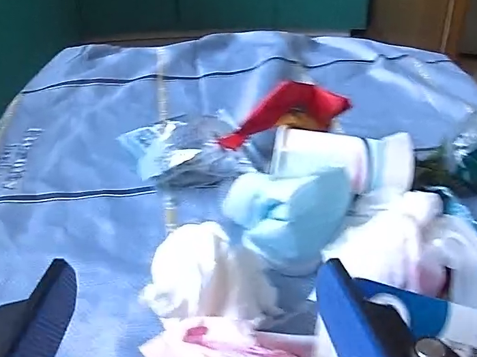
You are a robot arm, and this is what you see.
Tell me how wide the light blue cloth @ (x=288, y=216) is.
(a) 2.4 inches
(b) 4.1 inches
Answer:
a
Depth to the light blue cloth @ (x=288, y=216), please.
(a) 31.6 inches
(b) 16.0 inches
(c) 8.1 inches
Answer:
c
